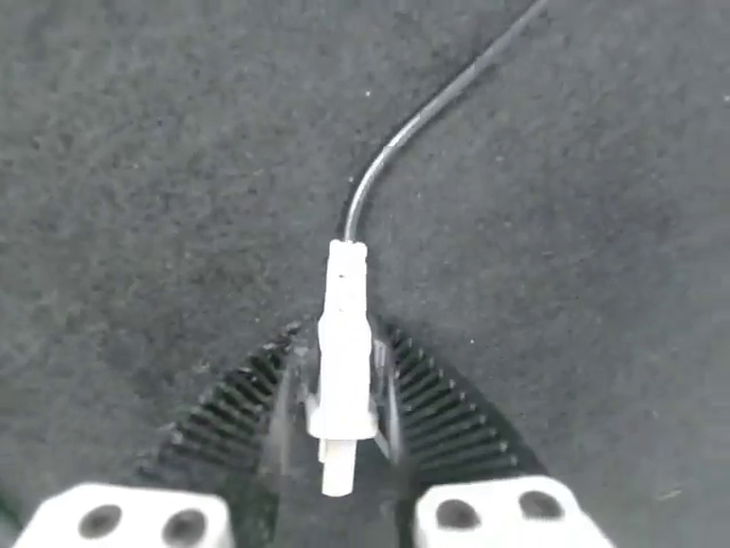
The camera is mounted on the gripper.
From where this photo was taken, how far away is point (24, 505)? Maybe 13.0 cm.
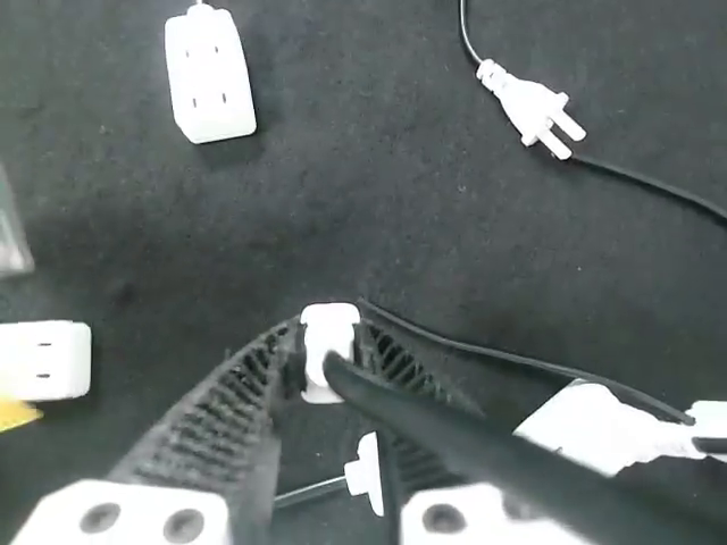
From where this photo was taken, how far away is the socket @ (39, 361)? Maybe 19.7 cm.
